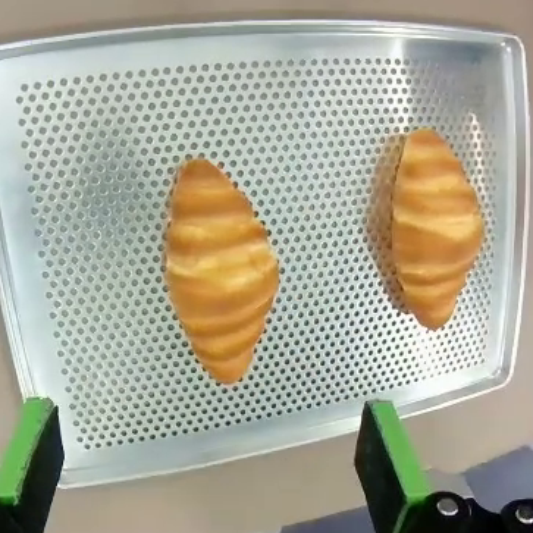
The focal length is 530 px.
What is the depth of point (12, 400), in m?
0.35
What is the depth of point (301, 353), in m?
0.38
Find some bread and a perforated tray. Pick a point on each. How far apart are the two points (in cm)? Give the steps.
Bread: at (220, 269), depth ~ 30.6 cm
Perforated tray: at (91, 88), depth ~ 31.0 cm
Offset across the image ~ 13.6 cm
Depth offset = 31.0 - 30.6 = 0.4 cm
Distance = sqrt(offset across the image**2 + depth offset**2) = sqrt(13.6**2 + 0.4**2) = 13.6 cm
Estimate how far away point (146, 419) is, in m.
0.37
